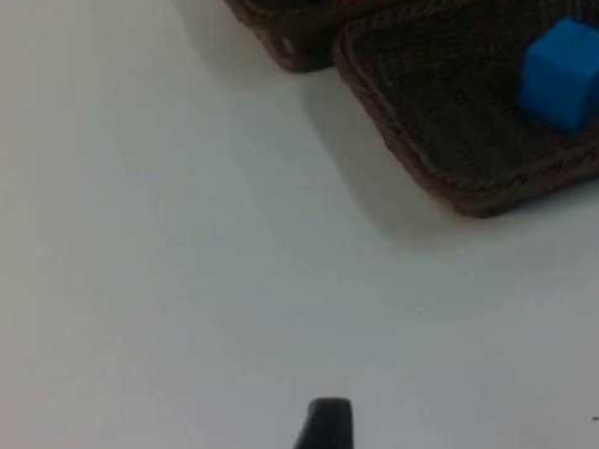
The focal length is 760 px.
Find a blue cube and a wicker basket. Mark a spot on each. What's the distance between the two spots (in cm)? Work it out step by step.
Blue cube: at (573, 64), depth ≈ 51.6 cm
Wicker basket: at (433, 65), depth ≈ 58.8 cm
Gap across the image ≈ 8.5 cm
Depth gap = 58.8 - 51.6 = 7.2 cm
Distance = √(gap across the image² + depth gap²) = √(8.5² + 7.2²) = 11.1 cm
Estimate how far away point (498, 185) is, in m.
0.454
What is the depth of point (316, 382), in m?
0.442
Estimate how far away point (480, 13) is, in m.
0.579
